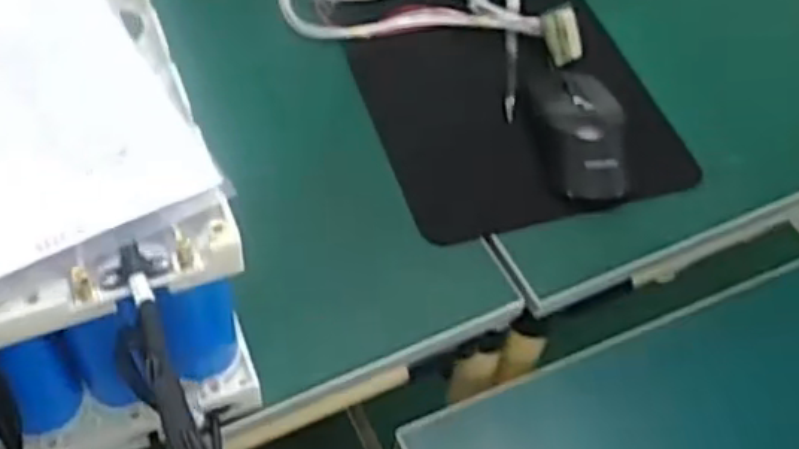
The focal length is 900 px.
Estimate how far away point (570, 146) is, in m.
0.604
